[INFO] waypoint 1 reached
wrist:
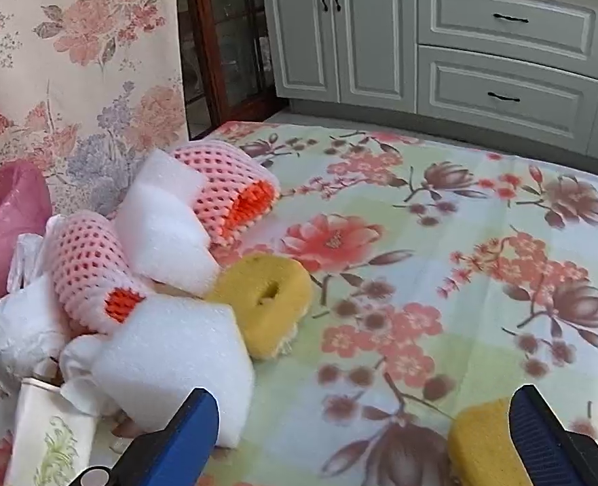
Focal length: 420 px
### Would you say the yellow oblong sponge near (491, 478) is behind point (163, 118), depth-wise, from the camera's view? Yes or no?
no

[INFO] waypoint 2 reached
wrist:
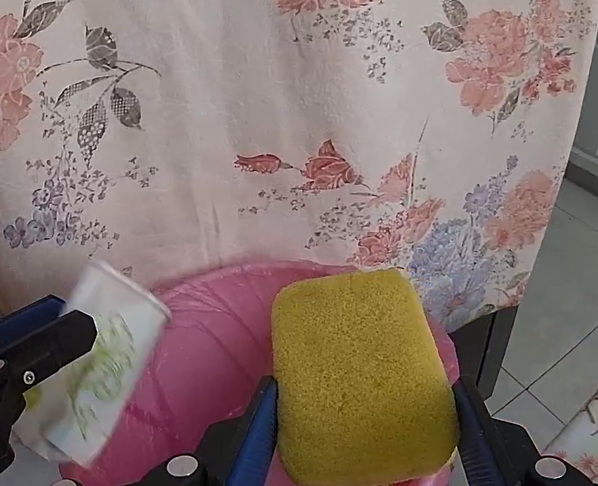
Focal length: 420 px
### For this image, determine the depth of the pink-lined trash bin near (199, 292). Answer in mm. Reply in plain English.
316 millimeters from the camera.

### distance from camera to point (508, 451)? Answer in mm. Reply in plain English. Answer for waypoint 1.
I'd say 146 millimeters.

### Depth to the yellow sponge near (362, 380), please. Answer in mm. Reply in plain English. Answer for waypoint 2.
Somewhere near 106 millimeters.

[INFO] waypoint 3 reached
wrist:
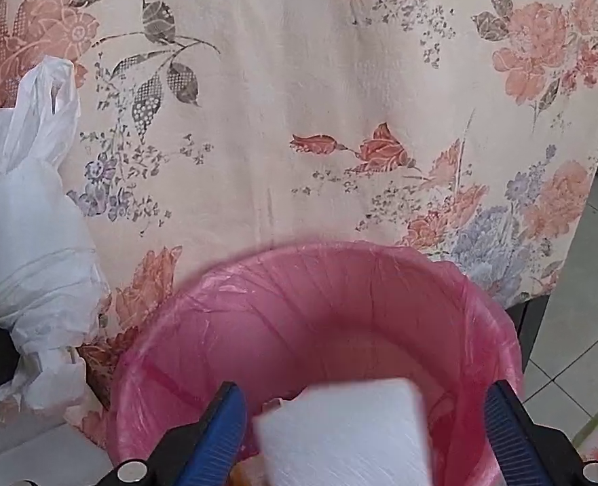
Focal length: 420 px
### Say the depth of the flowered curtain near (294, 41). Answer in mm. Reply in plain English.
It's 262 millimeters away.

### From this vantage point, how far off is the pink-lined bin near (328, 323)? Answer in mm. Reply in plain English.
Depth: 351 millimeters.

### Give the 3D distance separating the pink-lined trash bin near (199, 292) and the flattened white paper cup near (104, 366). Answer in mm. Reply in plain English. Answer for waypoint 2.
They're about 153 millimeters apart.

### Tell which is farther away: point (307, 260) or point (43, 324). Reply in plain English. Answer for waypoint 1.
The more distant is point (307, 260).

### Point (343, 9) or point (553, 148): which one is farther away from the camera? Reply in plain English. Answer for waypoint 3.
Point (553, 148) is the more distant one.

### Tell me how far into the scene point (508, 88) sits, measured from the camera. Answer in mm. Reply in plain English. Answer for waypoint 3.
It's roughly 346 millimeters from the lens.

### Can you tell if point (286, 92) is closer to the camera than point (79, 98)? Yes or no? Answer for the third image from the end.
no

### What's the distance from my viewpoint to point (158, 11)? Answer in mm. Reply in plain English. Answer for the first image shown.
It's 623 millimeters away.

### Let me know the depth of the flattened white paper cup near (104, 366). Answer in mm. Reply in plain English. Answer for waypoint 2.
Around 164 millimeters.

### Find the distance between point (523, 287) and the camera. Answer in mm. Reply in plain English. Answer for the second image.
That's 562 millimeters.

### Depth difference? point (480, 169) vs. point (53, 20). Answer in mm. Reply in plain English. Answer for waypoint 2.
217 millimeters, approximately.

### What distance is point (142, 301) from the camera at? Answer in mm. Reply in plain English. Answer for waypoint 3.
Depth: 277 millimeters.

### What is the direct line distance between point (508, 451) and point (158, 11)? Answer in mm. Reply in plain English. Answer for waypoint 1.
My estimate is 768 millimeters.

